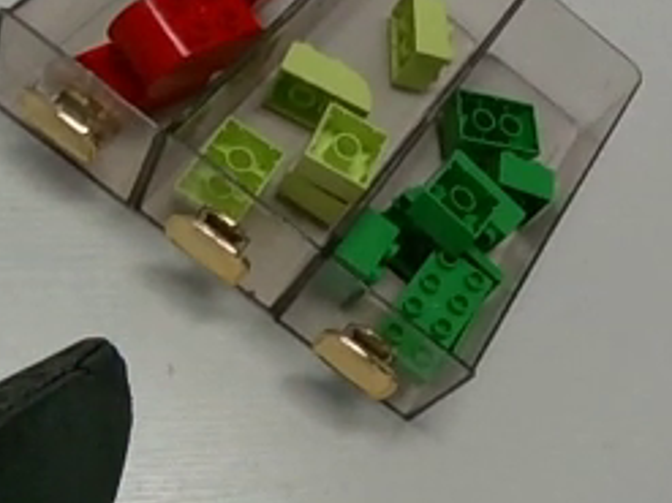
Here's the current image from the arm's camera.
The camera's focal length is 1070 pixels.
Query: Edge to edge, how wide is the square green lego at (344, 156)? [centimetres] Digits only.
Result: 3.3
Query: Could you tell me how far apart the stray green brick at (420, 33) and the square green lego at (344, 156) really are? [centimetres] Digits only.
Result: 9.5
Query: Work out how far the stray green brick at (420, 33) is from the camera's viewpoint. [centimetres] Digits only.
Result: 55.3
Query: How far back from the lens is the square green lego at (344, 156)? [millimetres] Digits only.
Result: 495
